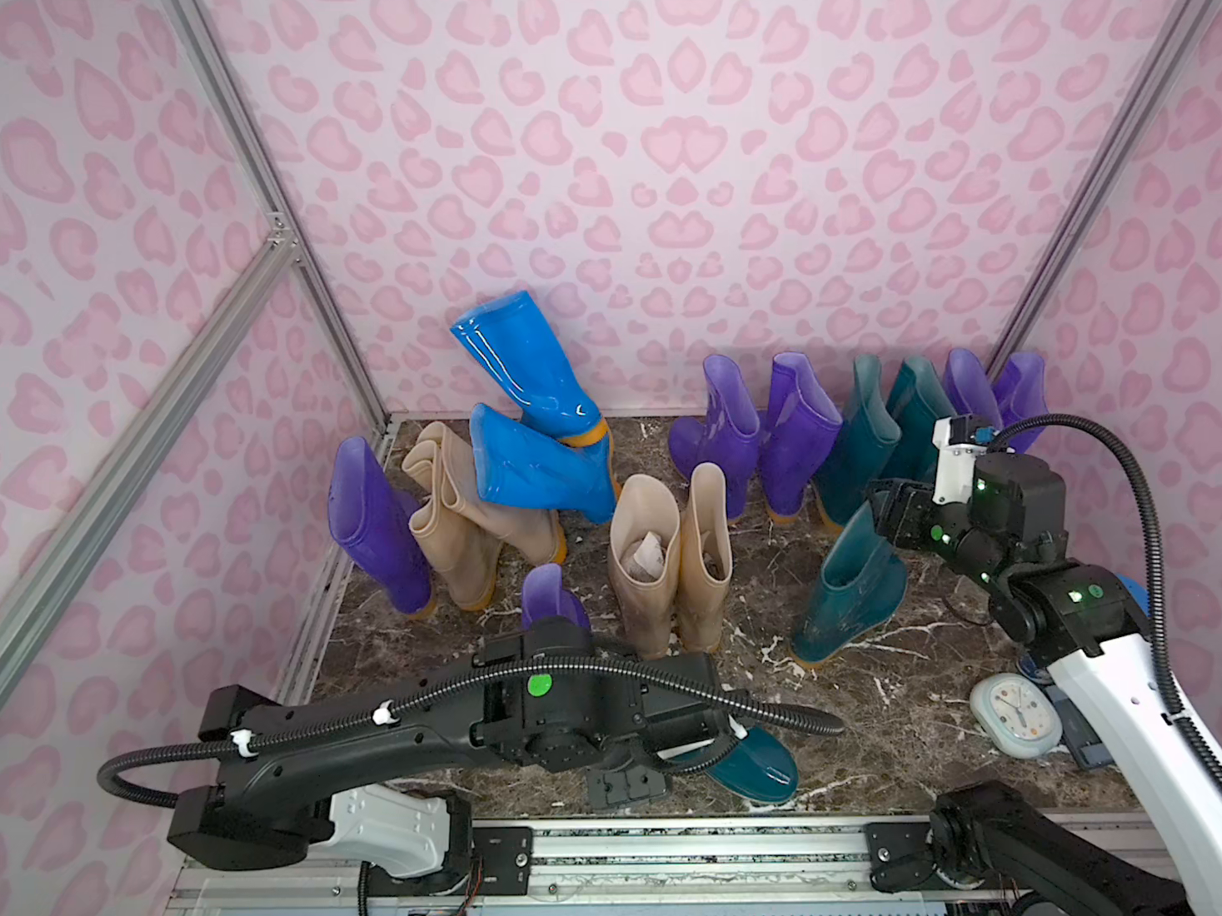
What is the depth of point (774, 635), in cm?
93.3
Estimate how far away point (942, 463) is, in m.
0.639
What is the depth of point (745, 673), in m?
0.899
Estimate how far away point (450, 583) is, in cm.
90.4
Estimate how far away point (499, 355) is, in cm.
100.7
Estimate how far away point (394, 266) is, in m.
1.023
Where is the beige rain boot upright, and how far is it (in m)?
(705, 571), 0.703 m
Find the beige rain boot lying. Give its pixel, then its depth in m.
(646, 519), 0.834 m
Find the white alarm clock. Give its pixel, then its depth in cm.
(1010, 715), 83.2 cm
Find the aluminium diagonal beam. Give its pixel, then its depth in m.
(253, 277), 0.864 m
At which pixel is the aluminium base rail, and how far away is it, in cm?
(705, 875), 74.2 cm
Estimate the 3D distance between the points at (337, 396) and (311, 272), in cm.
23.8
